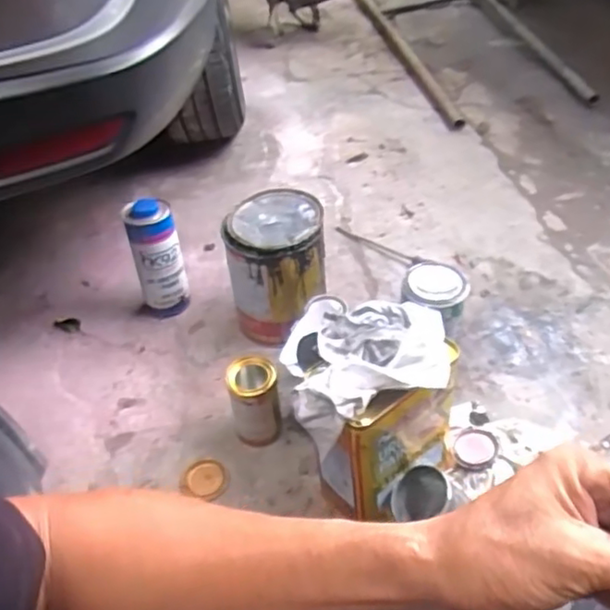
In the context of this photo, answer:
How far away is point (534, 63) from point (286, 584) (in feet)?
5.677

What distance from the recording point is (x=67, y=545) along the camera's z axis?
13.45 inches

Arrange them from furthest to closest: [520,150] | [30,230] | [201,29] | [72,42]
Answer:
1. [520,150]
2. [30,230]
3. [201,29]
4. [72,42]

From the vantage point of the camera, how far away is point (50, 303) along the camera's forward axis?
120.5cm

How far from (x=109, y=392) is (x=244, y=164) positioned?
2.224 feet

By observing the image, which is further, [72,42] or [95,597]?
[72,42]

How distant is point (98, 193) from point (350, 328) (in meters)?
0.917

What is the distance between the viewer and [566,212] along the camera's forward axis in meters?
1.303

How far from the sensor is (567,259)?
1.198 meters

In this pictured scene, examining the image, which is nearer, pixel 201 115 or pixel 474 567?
pixel 474 567

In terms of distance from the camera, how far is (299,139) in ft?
5.087

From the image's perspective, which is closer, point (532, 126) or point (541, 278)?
point (541, 278)

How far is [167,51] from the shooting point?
85.2 cm

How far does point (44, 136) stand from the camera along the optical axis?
0.813 m

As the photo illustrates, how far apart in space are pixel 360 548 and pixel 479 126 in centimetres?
139.8

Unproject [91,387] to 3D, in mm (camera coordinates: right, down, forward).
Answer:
(-359, 139, 1060)

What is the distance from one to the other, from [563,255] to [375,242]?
36.0cm

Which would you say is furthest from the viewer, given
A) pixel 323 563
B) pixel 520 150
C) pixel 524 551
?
pixel 520 150

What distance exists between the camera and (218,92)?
1285 millimetres

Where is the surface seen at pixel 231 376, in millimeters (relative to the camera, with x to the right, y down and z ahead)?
(-102, 100, 875)

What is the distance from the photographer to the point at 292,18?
1.990 meters

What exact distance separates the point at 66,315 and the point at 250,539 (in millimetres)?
931

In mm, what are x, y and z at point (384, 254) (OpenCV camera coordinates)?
(157, -99, 1234)
